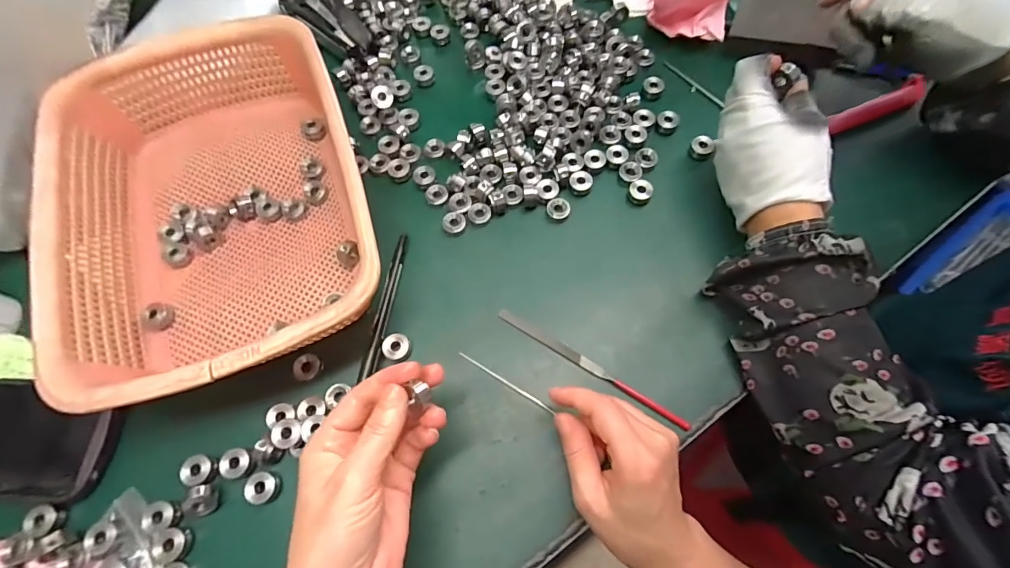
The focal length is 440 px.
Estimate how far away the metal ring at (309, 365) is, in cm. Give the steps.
Edges: (292, 367), (322, 367)
Physical size ≈ 2.2 cm
Apparent size = 322 - 292 = 30 px
Distance from the camera = focal length * physical size / apparent size = 440 * 2.2 / 30 = 32.3 cm
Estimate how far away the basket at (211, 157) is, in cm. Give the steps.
Edges: (198, 28), (198, 387)
Physical size ≈ 28.1 cm
Apparent size = 387 - 28 = 359 px
Distance from the camera = focal length * physical size / apparent size = 440 * 28.1 / 359 = 34.4 cm
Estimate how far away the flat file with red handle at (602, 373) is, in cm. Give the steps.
Edges: (499, 311), (690, 427)
Physical size ≈ 16.4 cm
Apparent size = sqrt((690 - 499)^2 + (427 - 311)^2) = 223 px
Distance from the camera = focal length * physical size / apparent size = 440 * 16.4 / 223 = 32.4 cm
